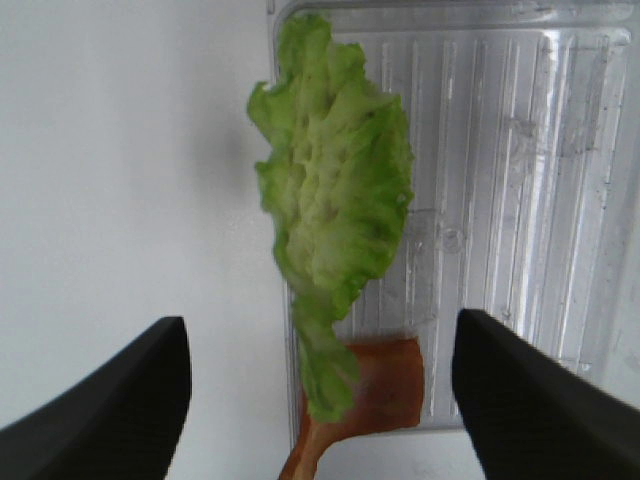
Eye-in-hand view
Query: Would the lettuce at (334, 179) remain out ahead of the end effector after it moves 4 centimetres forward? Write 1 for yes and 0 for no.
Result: 1
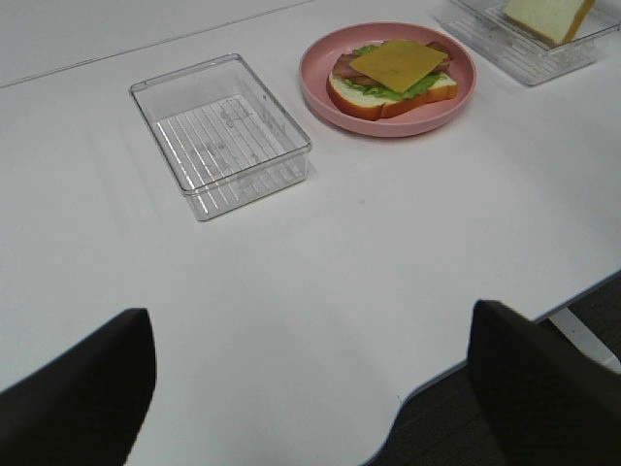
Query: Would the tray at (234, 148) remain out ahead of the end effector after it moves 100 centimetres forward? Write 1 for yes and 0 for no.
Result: 0
